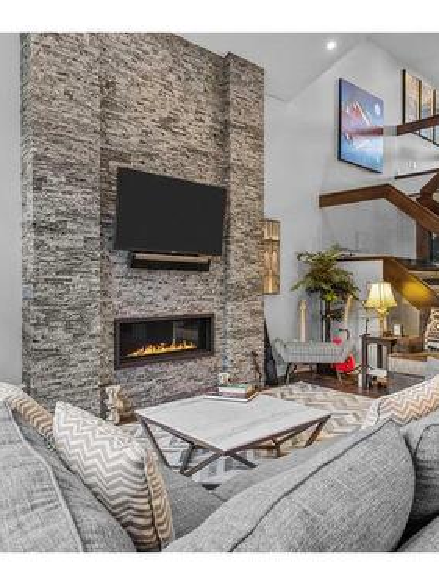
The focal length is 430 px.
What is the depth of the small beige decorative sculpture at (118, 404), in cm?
372.9
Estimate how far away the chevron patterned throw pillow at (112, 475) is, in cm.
93.1
